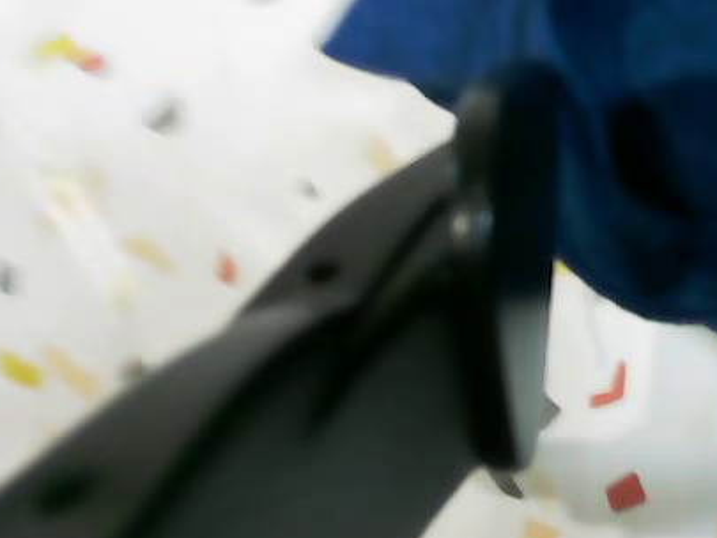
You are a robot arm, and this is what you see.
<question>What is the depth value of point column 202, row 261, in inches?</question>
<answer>9.1 in</answer>
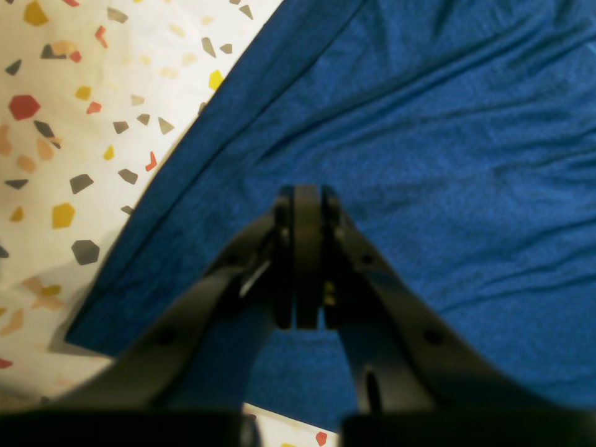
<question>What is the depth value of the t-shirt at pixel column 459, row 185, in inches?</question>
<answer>10.4 in</answer>
